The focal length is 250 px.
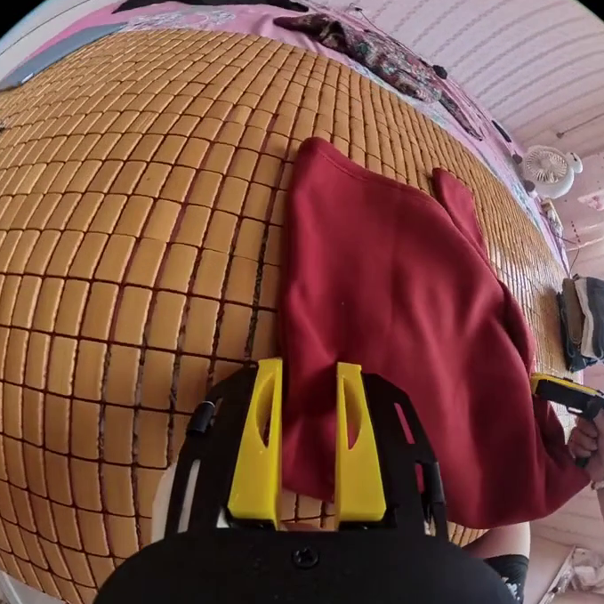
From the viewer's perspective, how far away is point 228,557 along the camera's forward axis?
0.034 meters

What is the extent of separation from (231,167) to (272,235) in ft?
0.284

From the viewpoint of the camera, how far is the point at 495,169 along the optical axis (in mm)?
625

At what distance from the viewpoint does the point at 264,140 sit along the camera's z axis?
0.838ft

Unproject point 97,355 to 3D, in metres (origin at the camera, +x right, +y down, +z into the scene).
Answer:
(-0.145, 0.029, 0.140)

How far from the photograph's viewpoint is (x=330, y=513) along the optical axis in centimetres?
16.0

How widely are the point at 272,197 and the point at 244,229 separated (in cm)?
4.7

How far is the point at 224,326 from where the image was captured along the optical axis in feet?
0.589

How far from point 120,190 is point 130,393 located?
0.173 m

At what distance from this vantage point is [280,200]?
23.6 centimetres

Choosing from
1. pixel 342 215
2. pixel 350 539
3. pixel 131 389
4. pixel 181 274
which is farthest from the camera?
pixel 342 215

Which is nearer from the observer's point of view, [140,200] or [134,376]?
[134,376]

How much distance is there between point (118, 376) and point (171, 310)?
6.0cm

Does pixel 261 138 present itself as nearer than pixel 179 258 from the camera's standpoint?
No

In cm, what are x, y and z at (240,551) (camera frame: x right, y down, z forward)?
(-1.5, 5.3, 3.5)

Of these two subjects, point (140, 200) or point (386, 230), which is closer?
point (140, 200)

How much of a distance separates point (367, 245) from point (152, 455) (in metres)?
0.250

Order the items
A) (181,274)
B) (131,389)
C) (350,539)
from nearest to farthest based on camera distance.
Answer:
(350,539) < (131,389) < (181,274)

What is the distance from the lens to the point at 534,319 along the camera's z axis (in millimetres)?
450

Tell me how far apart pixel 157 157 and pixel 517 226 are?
0.826 m

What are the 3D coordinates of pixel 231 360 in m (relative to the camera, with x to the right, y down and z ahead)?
(-0.052, 0.041, 0.174)

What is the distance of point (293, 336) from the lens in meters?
0.179

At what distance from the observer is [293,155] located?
0.857ft
